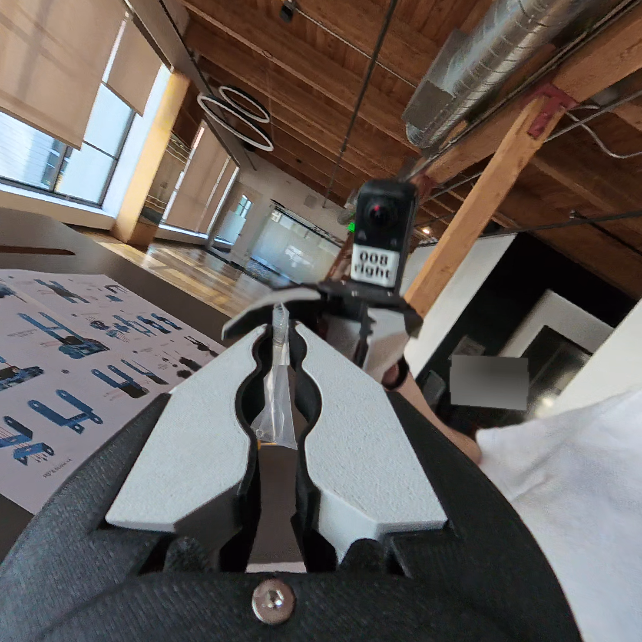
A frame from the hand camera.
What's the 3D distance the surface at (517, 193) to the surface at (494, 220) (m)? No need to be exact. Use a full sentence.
A string stretched from the surface at (517, 193) to the surface at (494, 220) would measure 0.4 m.

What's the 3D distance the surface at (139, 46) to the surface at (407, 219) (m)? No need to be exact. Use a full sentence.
A string stretched from the surface at (139, 46) to the surface at (407, 219) would measure 6.2 m.

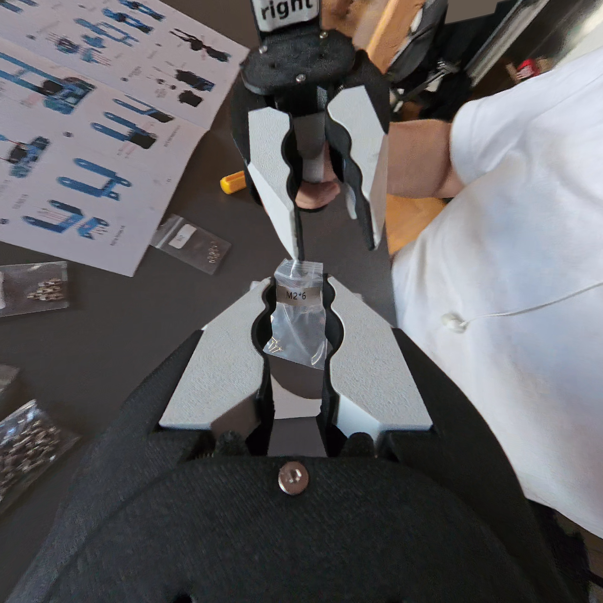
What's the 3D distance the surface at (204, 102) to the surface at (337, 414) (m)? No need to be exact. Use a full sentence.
A string stretched from the surface at (204, 102) to the surface at (337, 414) would measure 0.4 m.

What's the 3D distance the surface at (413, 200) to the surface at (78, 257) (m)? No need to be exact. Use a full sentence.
A string stretched from the surface at (413, 200) to the surface at (78, 257) would measure 2.7 m.

